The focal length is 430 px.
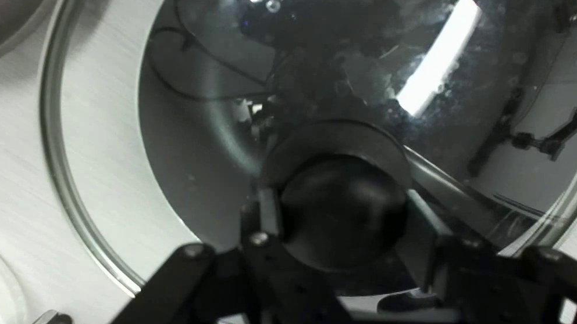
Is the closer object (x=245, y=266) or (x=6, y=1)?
(x=245, y=266)

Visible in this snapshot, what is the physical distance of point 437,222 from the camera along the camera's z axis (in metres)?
0.143

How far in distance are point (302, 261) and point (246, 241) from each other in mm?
41

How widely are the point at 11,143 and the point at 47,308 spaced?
21.1 centimetres

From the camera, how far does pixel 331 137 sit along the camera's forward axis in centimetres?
17.1

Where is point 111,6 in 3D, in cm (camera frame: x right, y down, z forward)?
(-13.5, -11.9, 31.9)

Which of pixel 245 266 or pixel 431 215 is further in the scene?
pixel 431 215

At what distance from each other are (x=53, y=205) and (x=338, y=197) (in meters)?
0.357

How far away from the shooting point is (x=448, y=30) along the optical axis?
28.8cm

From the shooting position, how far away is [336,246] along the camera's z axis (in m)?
0.157

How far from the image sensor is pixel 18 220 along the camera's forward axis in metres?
0.416

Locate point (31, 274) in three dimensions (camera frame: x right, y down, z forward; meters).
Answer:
(-0.283, 0.124, 0.450)

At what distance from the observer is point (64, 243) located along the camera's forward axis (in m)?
0.429

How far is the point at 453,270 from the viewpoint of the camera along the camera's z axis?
116 millimetres

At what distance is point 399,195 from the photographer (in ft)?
0.522

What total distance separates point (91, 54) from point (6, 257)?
0.260 metres

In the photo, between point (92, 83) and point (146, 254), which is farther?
point (146, 254)
